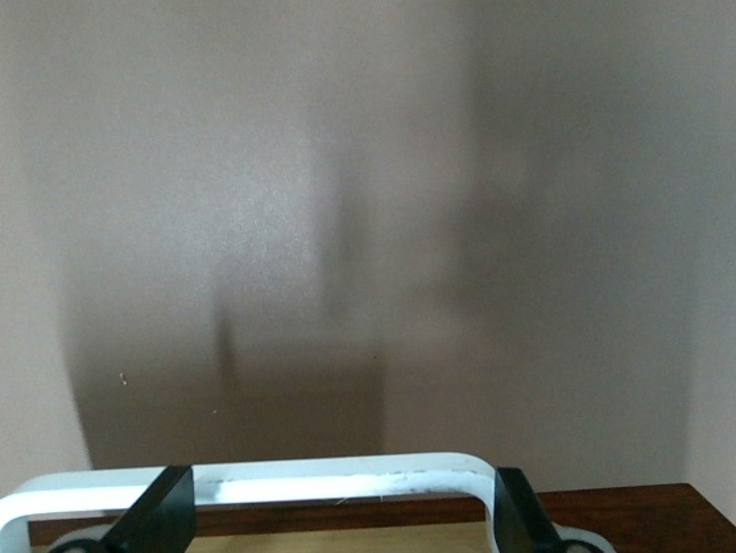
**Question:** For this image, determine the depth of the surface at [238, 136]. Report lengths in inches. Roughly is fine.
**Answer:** 10

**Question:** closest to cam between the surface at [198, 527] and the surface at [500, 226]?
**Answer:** surface at [198, 527]

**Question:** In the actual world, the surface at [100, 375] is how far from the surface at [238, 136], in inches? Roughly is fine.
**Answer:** 6

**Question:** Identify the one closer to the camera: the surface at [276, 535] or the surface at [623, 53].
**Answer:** surface at [276, 535]

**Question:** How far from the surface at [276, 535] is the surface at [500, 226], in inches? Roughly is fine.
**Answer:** 7

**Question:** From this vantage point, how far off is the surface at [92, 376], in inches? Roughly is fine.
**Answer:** 12

